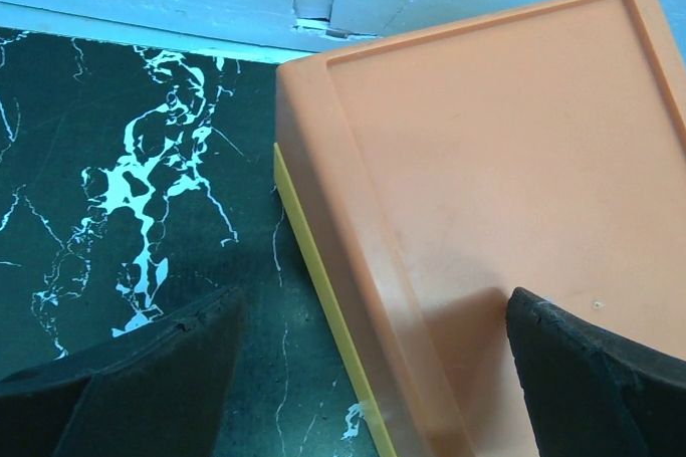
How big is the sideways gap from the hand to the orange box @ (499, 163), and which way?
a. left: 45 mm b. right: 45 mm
b
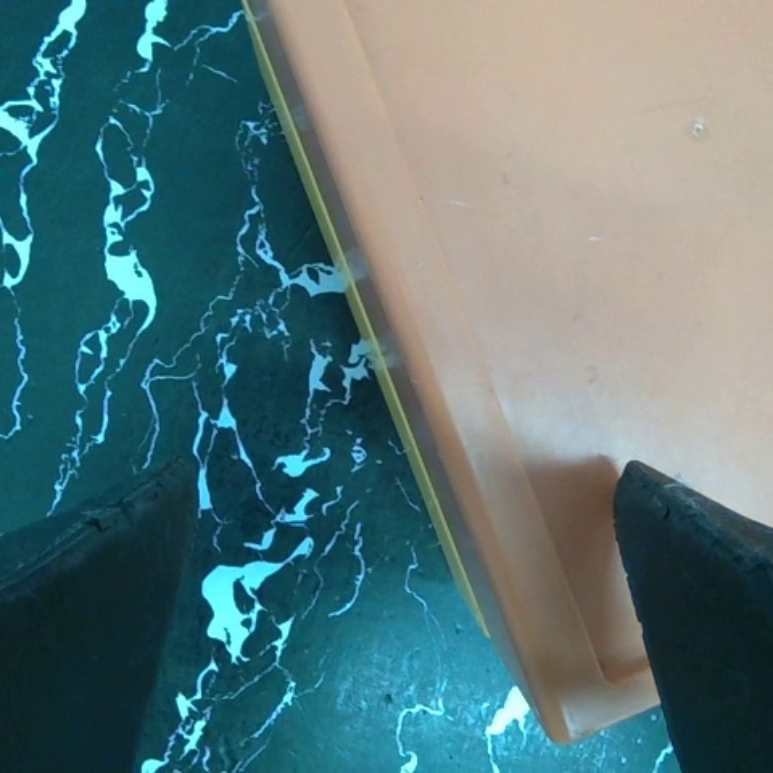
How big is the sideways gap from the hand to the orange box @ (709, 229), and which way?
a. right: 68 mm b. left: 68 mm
a
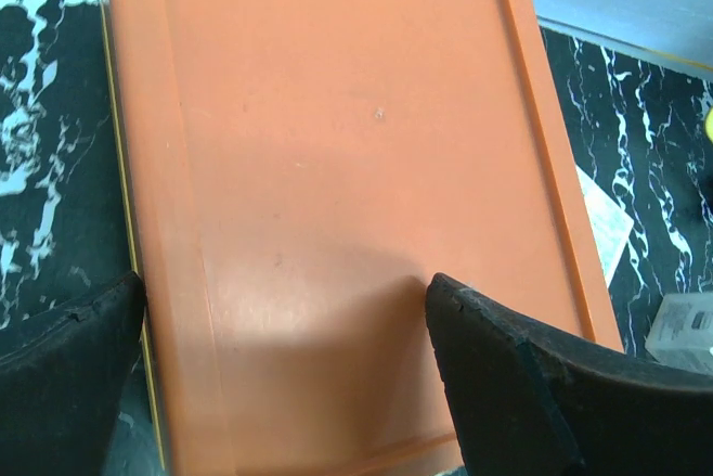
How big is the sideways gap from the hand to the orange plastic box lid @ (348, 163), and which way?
Right: 20 mm.
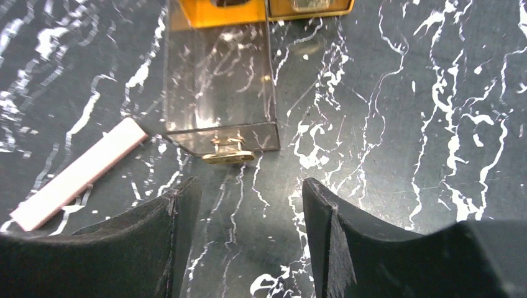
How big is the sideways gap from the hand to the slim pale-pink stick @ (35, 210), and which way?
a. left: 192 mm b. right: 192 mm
a
